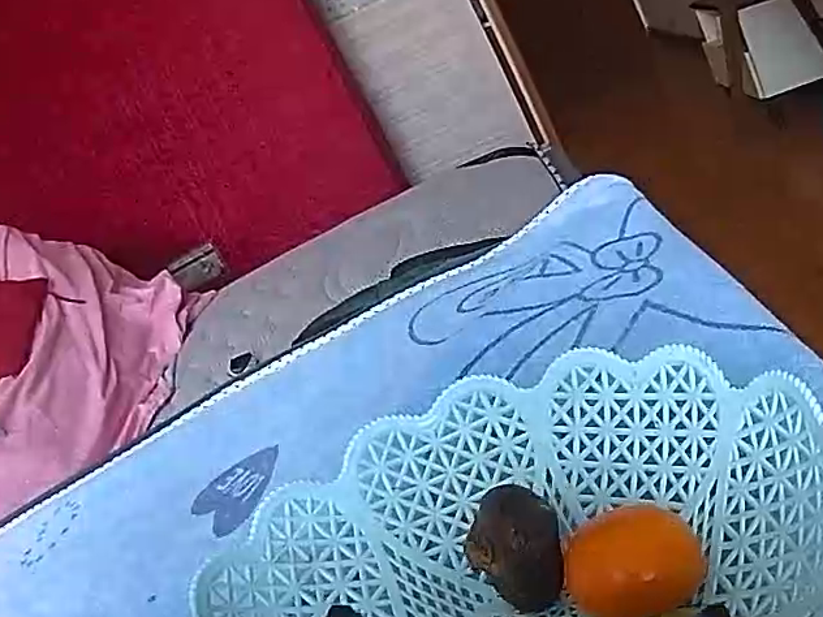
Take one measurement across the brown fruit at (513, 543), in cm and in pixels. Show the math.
True size ≈ 4.0 cm
Endpoints: (513, 484), (513, 607)
Size in pixels = 607 − 484 = 123 px
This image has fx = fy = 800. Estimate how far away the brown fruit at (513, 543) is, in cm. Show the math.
Depth = focal length × true size / size in pixels = 800 × 4.0 / 123 = 26.0 cm
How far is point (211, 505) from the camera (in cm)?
43.2
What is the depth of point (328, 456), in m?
0.414
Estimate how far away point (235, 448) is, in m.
0.486
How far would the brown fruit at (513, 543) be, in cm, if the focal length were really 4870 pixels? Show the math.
Depth = focal length × true size / size in pixels = 4870 × 4.0 / 123 = 158.4 cm
